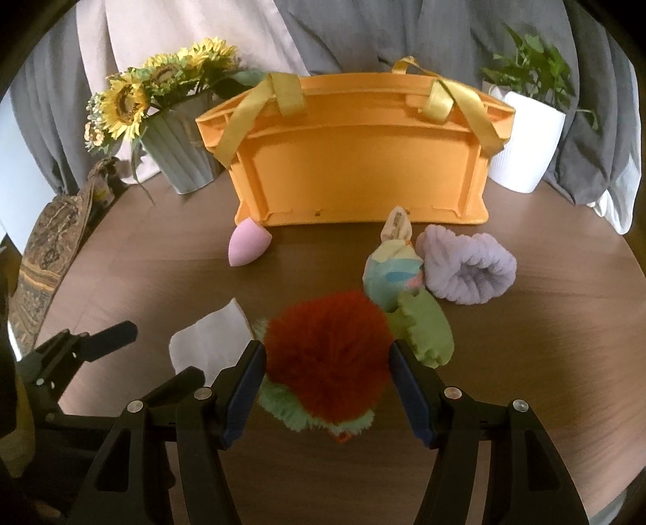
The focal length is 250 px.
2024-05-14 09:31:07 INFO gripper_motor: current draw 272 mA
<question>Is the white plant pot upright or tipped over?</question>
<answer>Upright</answer>
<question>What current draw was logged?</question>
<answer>272 mA</answer>
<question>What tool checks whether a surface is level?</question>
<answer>A spirit level</answer>
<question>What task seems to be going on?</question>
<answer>Picking up small soft items</answer>
<question>nearer the camera? the point at (217, 325) or the pink egg-shaped sponge @ (246, 244)
Return JSON.</question>
<answer>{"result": "point at (217, 325)"}</answer>
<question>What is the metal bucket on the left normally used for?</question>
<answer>It is used for holding things such as flowers or water.</answer>
